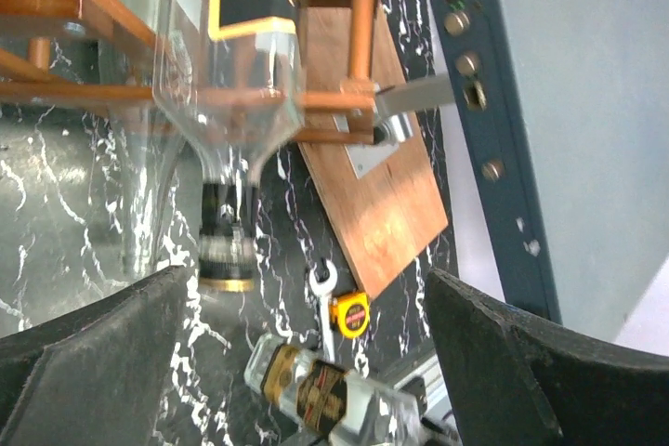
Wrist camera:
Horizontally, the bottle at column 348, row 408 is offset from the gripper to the right.
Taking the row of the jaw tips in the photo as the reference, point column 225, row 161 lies above it.
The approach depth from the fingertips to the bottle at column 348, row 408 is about 0.8 in.
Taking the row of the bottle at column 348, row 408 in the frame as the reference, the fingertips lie above it.
